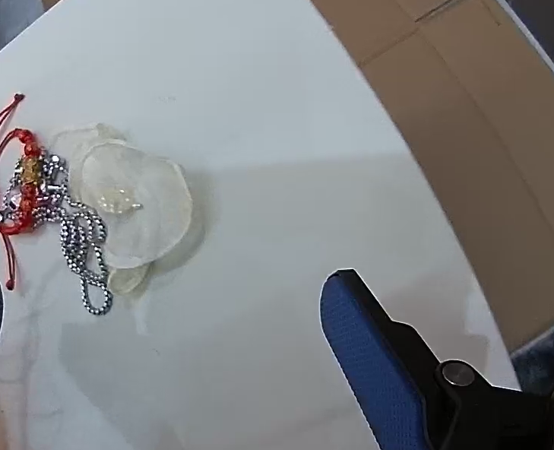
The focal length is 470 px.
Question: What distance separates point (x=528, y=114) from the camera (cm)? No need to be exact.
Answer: About 55 centimeters.

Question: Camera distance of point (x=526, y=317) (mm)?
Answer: It's about 523 millimeters away.

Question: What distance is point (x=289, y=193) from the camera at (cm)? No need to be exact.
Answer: The camera is 17 centimeters from point (x=289, y=193).

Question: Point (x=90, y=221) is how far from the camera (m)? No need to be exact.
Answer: 0.19 meters.

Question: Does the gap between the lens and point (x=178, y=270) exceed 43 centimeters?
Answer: no

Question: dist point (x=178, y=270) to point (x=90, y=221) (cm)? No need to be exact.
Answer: I'd say 5 centimeters.

